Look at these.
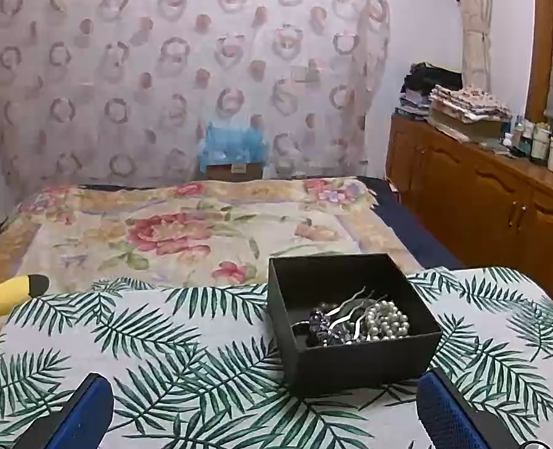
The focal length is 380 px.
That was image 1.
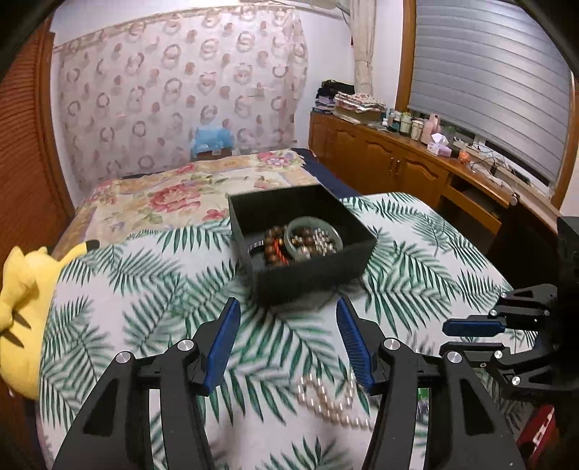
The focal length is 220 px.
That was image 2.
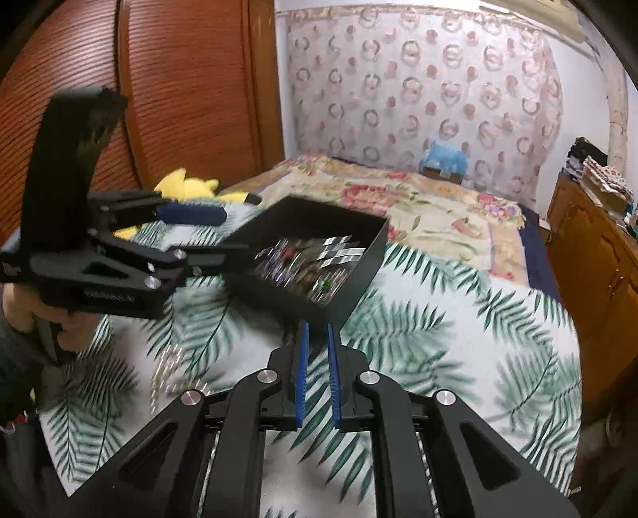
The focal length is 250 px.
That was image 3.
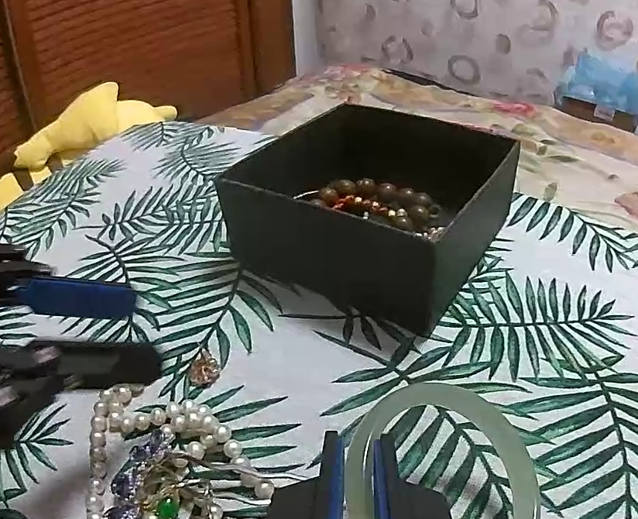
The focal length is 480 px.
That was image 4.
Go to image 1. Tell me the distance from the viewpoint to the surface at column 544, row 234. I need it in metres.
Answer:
1.17 m
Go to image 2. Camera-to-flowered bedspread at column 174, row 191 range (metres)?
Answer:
0.98 m
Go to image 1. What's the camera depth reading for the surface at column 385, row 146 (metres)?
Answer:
2.32 m
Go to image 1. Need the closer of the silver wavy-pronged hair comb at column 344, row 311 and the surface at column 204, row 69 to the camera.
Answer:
the silver wavy-pronged hair comb at column 344, row 311
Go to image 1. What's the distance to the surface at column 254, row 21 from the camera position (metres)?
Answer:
1.87 m
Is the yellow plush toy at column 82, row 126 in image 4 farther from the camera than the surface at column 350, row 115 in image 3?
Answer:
nope
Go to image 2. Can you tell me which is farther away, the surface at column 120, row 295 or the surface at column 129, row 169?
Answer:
the surface at column 129, row 169
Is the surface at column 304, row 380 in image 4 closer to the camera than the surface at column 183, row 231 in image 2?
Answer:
yep
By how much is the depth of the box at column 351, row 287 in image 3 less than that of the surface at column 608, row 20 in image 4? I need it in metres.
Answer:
1.30 m
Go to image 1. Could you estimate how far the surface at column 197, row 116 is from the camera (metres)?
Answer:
2.02 m
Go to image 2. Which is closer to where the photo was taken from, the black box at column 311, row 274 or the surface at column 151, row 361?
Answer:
the surface at column 151, row 361
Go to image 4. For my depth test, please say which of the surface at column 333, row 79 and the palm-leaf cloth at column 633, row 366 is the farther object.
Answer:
the surface at column 333, row 79
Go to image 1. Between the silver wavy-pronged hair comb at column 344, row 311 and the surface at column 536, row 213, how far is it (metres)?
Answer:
1.29 m
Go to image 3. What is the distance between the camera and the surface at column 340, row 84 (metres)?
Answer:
1.62 m
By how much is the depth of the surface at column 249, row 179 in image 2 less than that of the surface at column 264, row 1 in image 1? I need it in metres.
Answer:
0.73 m
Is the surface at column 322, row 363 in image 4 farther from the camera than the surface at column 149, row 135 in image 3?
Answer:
nope
